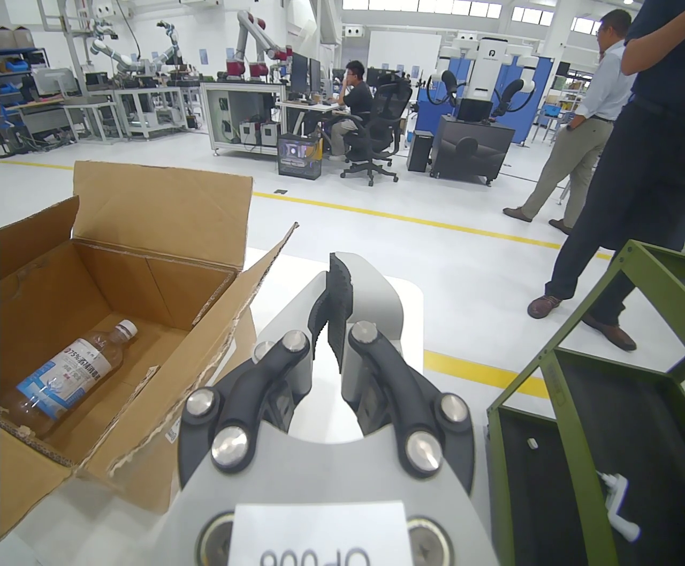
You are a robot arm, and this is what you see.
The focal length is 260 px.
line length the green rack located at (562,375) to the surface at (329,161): 3.36 metres
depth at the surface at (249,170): 2.96 metres
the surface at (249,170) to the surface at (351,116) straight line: 1.30 metres
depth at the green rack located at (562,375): 0.57 metres
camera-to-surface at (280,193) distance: 2.47 metres
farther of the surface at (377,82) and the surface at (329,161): the surface at (329,161)
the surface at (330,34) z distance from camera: 5.20 metres
